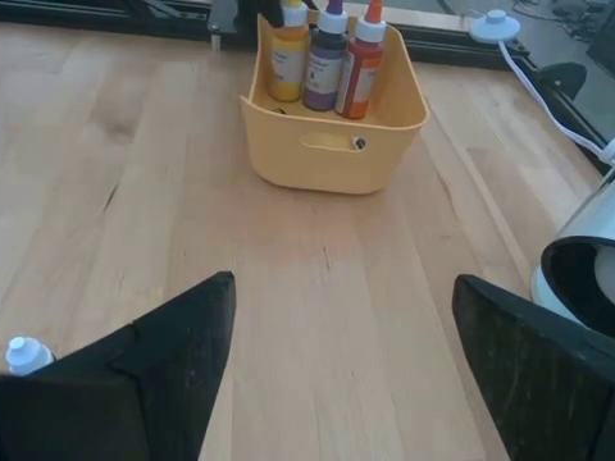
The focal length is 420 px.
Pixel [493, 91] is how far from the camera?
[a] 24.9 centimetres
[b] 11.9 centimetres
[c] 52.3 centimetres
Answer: c
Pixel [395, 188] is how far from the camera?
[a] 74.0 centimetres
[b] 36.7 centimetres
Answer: b
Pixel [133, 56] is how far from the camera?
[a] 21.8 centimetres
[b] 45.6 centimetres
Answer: b
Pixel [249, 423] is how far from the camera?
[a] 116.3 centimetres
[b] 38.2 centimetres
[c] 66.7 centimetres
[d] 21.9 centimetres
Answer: d
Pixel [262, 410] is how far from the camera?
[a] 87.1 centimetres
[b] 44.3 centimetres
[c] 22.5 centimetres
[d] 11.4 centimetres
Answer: c
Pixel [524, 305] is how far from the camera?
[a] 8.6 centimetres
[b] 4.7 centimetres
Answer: a
